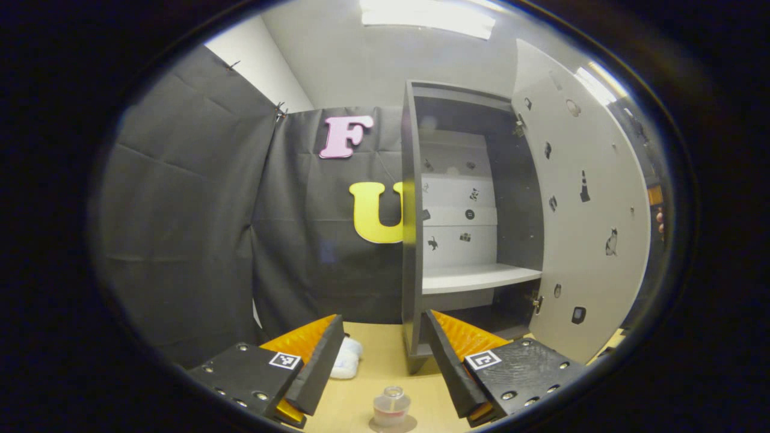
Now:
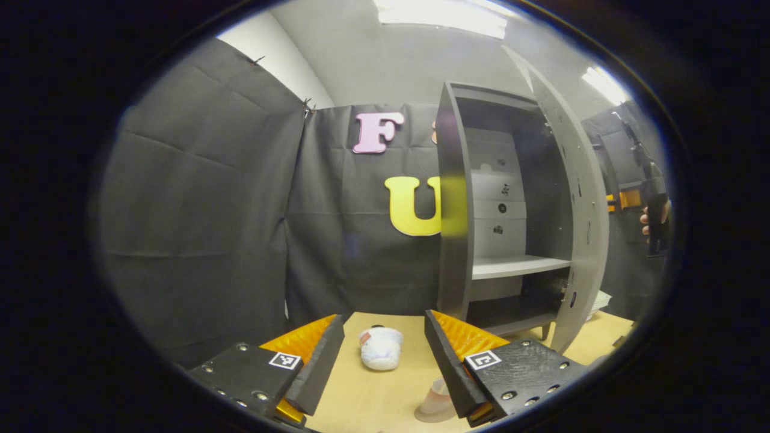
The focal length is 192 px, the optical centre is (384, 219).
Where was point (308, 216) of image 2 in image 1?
[273, 223]
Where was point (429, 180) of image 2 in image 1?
[395, 186]
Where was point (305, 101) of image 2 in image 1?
[278, 105]
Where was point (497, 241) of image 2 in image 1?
[464, 249]
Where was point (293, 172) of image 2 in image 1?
[261, 177]
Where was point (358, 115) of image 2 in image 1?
[328, 119]
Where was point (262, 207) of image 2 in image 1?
[228, 214]
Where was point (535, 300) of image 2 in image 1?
[508, 311]
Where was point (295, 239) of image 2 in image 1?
[261, 246]
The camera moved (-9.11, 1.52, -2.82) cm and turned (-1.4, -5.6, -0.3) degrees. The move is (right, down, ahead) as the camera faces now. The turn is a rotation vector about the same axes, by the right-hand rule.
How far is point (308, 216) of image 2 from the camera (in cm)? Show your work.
In image 1: (273, 223)
Lens distortion: too large to triangulate
Depth ≈ 104.1 cm
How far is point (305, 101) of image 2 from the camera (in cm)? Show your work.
In image 1: (278, 105)
Lens distortion: too large to triangulate
Depth ≈ 118.5 cm
